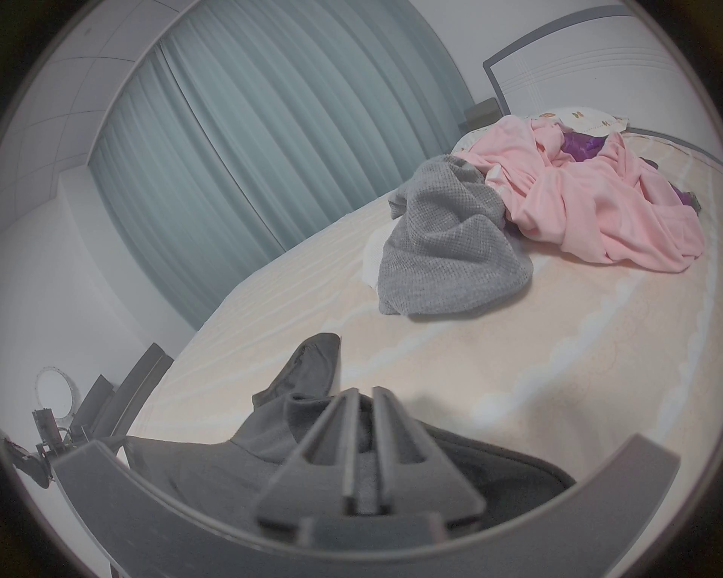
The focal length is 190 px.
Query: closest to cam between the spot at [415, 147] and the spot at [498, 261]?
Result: The spot at [498, 261].
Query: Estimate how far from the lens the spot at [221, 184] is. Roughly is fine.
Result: Around 1121 mm.
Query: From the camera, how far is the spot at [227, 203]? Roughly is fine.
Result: Around 1199 mm.
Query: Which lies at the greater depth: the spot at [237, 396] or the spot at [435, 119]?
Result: The spot at [435, 119].
